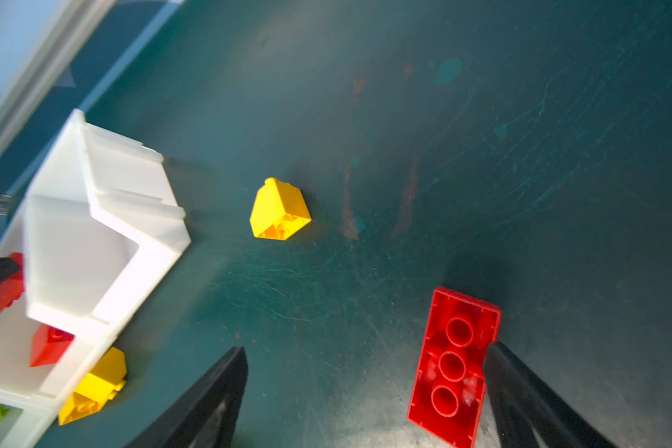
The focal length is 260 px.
Reaching the red plastic brick at <450, 389> means the fingers travel 1.9 inches right, 1.7 inches down and 0.6 inches forward.
